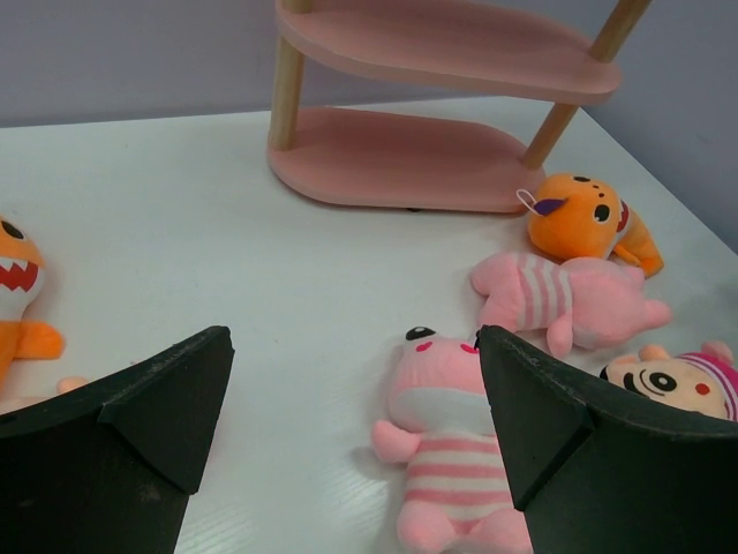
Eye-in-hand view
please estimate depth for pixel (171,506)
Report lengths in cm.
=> Roughly 10.4 centimeters.
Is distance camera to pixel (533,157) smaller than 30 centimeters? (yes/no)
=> no
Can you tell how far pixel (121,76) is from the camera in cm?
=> I'd estimate 53.0 centimeters.
